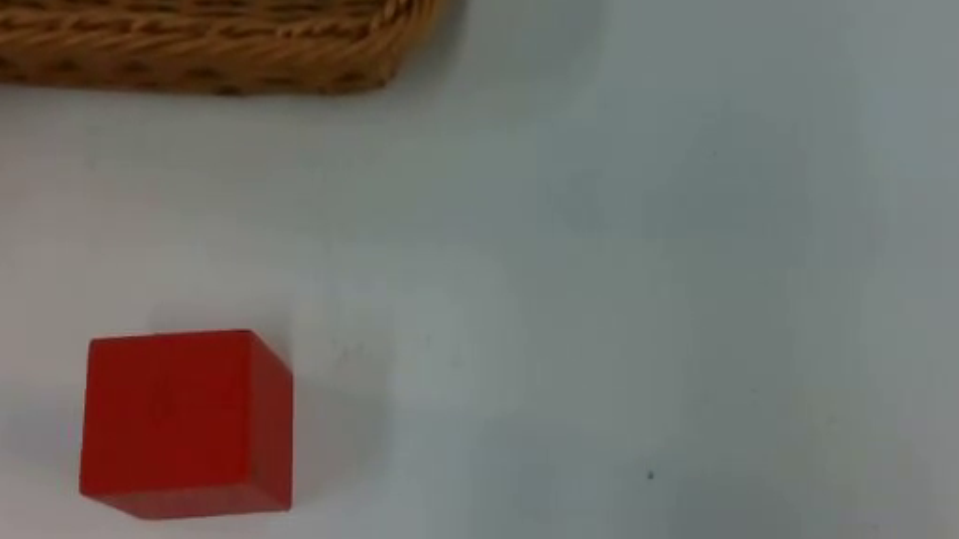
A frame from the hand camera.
What's the camera depth reading for the red cube? In mm, please.
Answer:
About 340 mm
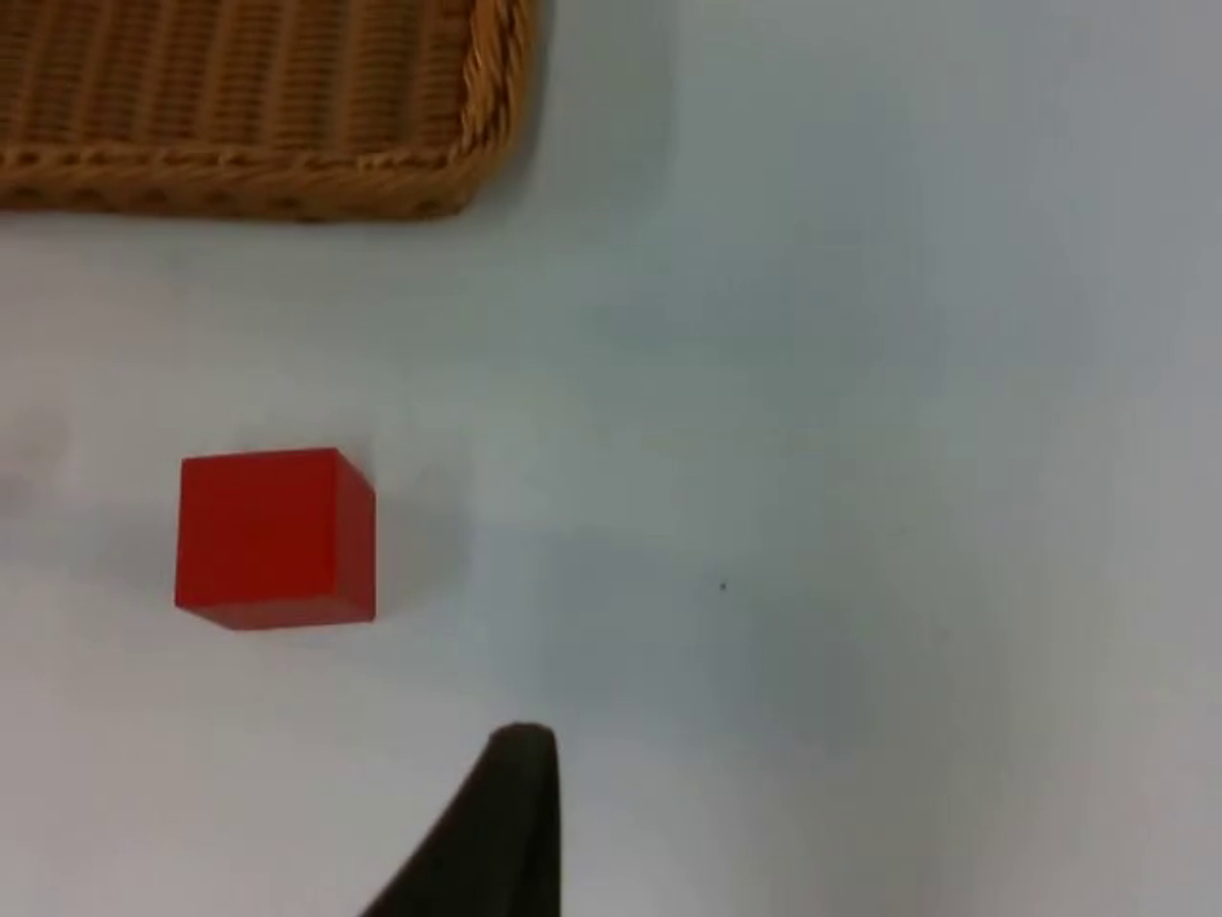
What's the camera depth reading for the cube? In mm, please.
Answer:
About 360 mm
